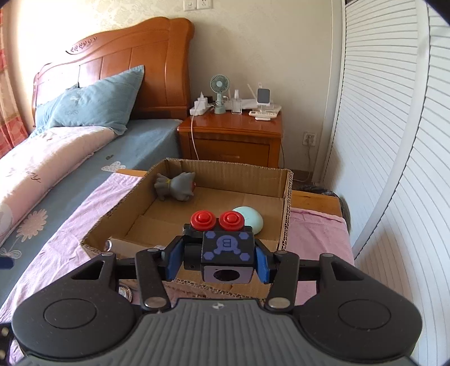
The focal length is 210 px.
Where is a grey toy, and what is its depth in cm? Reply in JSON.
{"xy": [180, 187], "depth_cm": 37.3}
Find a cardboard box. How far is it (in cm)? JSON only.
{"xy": [141, 219], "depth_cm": 35.4}
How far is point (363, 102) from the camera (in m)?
0.641
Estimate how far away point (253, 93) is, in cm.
108.8
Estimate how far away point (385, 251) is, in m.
0.397
